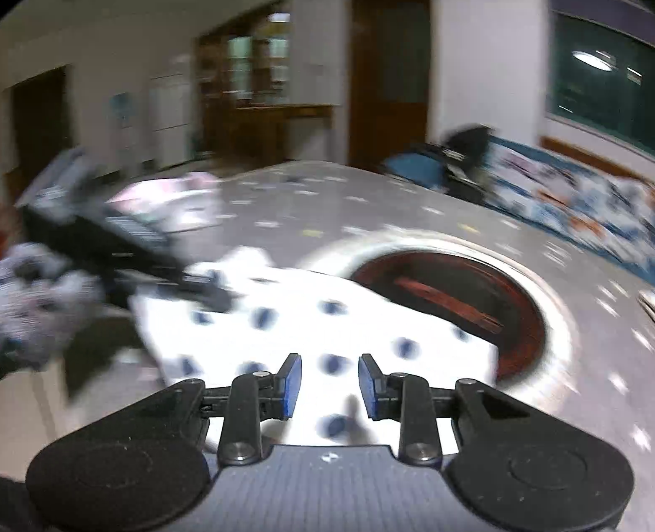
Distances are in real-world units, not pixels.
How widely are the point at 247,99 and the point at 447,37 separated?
2.865m

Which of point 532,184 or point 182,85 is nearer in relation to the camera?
point 532,184

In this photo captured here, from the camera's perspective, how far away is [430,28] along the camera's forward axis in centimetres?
171.6

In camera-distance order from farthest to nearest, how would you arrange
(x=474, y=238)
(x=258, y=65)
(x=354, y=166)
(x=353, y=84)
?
(x=258, y=65)
(x=354, y=166)
(x=353, y=84)
(x=474, y=238)

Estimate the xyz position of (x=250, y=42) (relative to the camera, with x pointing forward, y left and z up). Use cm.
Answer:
(318.2, 99.2, 291.8)

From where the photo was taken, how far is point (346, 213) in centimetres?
52.3

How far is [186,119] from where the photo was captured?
12.920ft

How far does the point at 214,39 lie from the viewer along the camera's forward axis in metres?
3.483

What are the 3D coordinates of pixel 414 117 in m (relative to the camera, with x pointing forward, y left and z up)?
(2.244, -0.693, 1.209)

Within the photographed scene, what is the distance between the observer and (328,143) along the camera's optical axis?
2.895 m

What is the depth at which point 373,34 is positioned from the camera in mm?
2208

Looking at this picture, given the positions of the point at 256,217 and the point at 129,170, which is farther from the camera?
the point at 129,170

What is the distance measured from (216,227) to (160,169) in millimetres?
4469

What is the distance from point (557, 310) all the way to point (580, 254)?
23.2cm

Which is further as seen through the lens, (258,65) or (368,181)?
(258,65)

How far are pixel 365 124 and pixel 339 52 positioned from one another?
0.760m

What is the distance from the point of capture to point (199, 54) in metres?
3.771

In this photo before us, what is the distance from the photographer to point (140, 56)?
3.249 m

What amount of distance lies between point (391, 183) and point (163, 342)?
60.2 centimetres

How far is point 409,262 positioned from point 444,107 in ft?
6.838

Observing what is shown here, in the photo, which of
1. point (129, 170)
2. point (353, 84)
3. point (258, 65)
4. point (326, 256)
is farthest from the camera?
point (129, 170)

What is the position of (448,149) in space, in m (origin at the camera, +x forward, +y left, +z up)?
(1.597, -0.688, 0.678)

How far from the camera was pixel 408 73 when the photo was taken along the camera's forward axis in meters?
2.140
